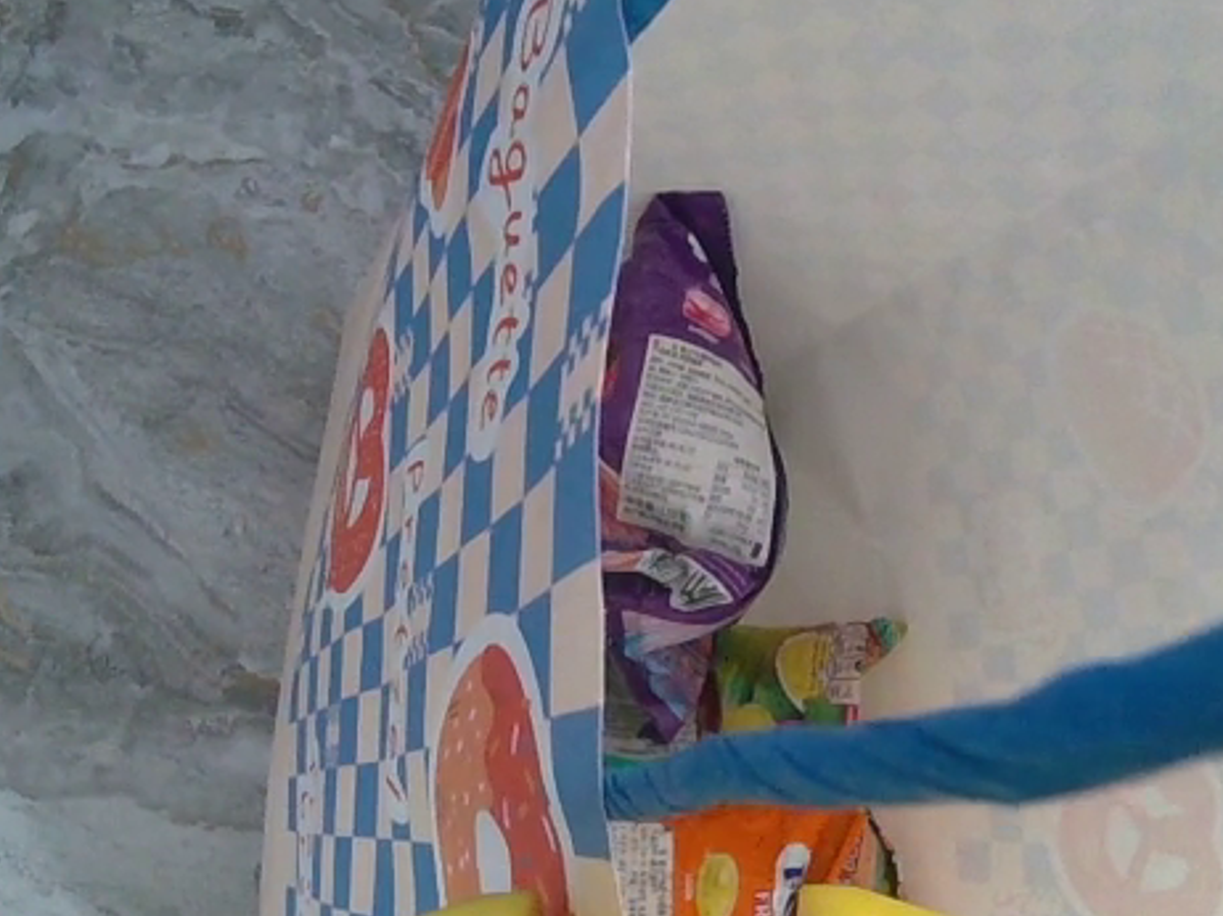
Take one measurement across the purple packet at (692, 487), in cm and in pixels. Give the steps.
Real size ≈ 15.6 cm
Endpoints: (692, 194), (692, 718)
Apparent size = 718 − 194 = 524 px
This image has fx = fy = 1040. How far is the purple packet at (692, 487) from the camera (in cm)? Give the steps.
Depth = focal length × real size ÷ apparent size = 1040 × 15.6 ÷ 524 = 31.0 cm
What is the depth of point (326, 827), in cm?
19.7
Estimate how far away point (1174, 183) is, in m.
0.24
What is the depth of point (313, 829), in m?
0.21
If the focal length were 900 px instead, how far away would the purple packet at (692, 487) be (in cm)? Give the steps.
Depth = focal length × real size ÷ apparent size = 900 × 15.6 ÷ 524 = 26.8 cm
